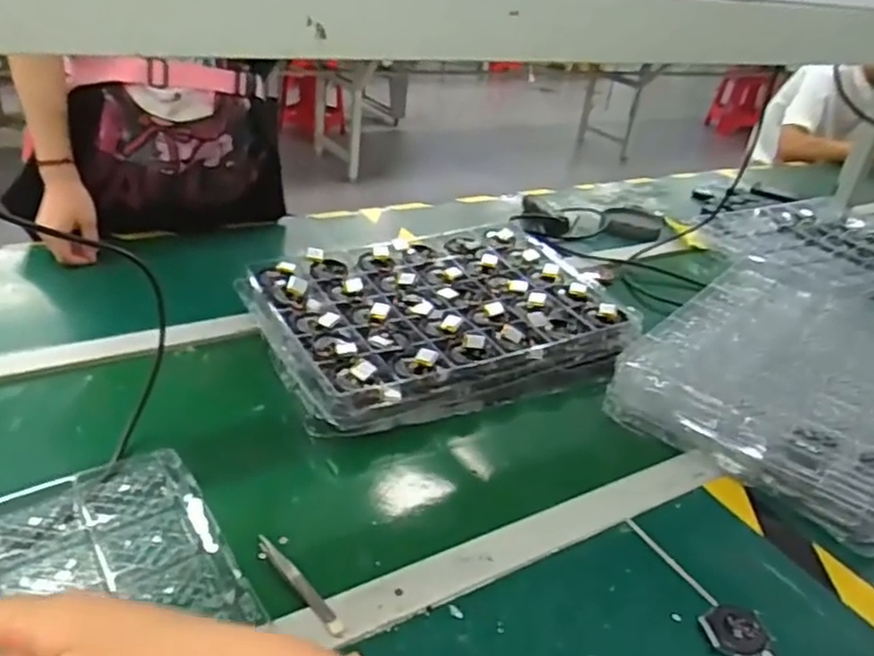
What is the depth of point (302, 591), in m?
0.53
